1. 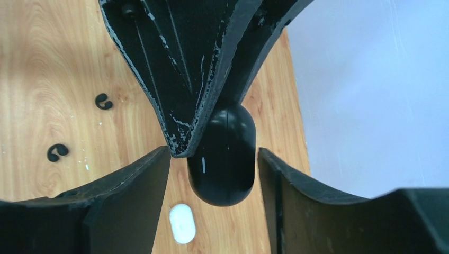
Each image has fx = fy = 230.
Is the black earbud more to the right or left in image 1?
left
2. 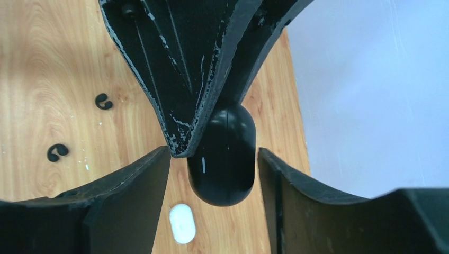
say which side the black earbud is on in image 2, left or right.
left
